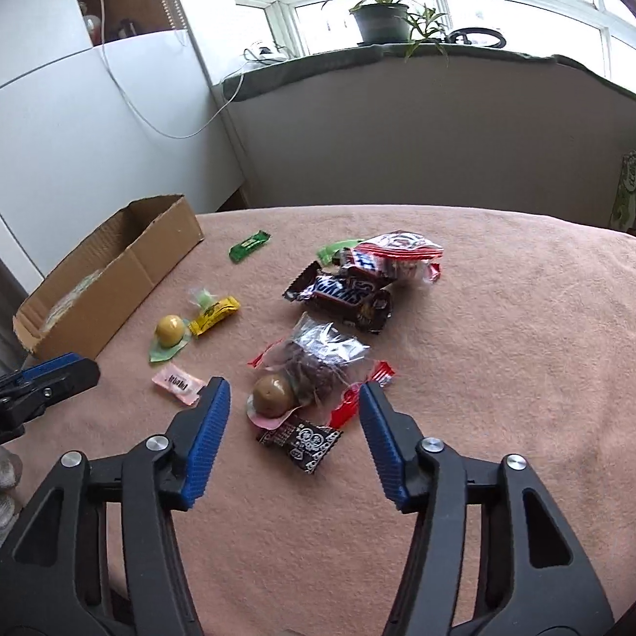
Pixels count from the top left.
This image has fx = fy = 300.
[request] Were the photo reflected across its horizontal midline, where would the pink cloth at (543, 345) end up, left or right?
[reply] right
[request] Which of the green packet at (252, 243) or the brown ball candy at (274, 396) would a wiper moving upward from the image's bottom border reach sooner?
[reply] the brown ball candy
